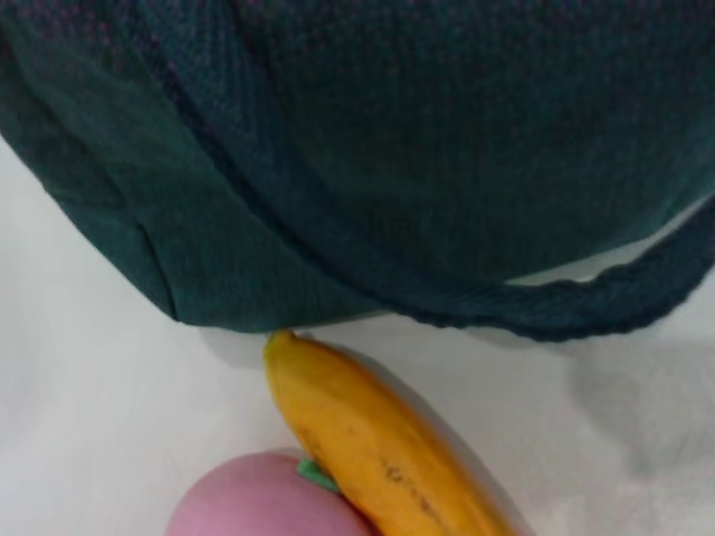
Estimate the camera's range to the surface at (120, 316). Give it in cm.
28.4
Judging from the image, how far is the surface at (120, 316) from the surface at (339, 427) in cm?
12.4
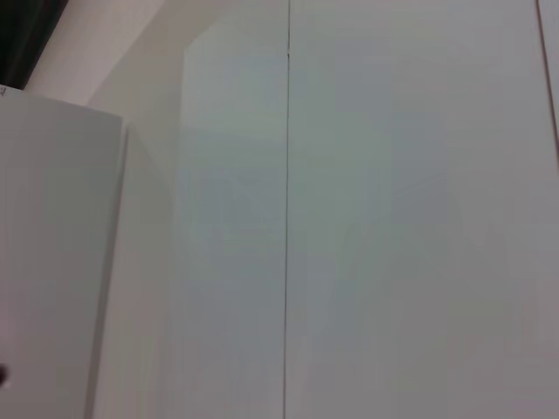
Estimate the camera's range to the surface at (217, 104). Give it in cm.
91.9
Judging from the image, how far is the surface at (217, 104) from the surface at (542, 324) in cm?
65.5
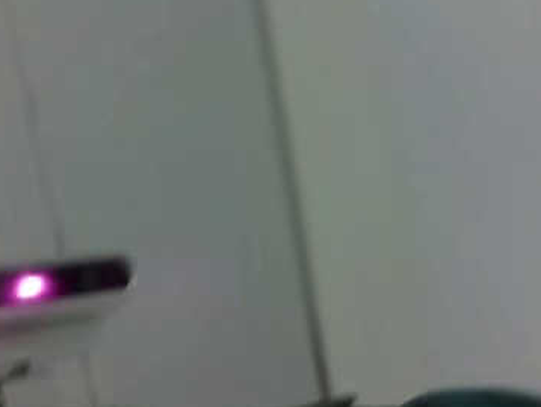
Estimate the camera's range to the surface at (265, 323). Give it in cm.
130.8
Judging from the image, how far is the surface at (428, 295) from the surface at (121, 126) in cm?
51.5
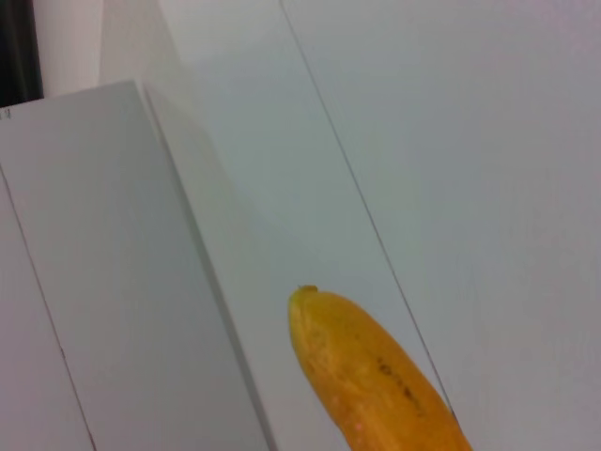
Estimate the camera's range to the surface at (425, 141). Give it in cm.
49.6
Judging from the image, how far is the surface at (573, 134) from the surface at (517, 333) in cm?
18.0
